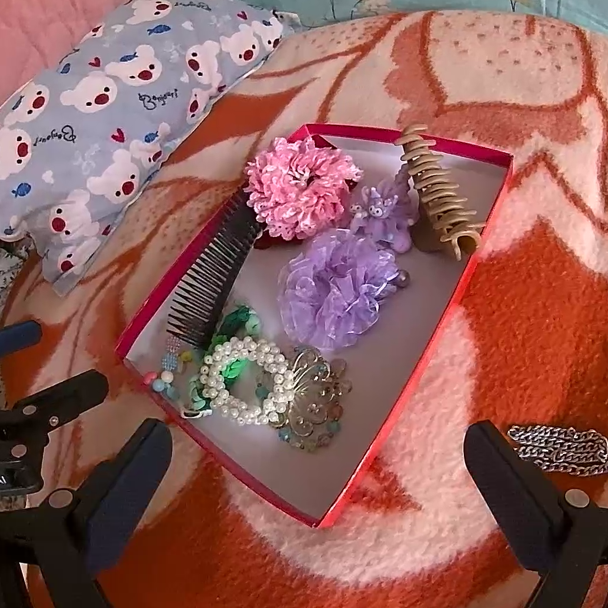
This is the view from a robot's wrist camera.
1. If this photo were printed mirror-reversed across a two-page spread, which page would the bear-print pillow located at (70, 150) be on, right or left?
Right.
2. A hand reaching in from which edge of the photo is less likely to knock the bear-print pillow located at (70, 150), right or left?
Right.
